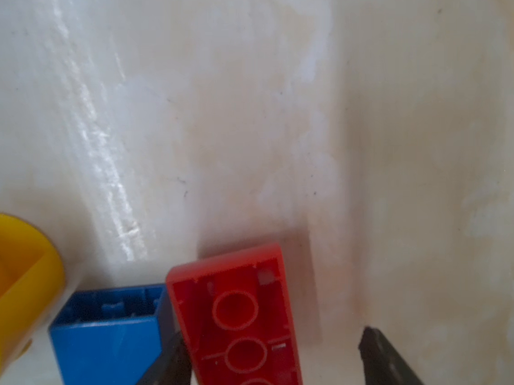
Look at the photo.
Input: A lid slides in horizontally and hides the long red plastic brick near x=228, y=292 only after hiding the blue square plastic brick near x=110, y=331. From which side of the image does it enter: right or left?
Output: Left.
Input: If the wrist camera were remounted upside down, on which side of the blue square plastic brick near x=110, y=331 would the gripper show up in its photos, left or right?
Output: Left.
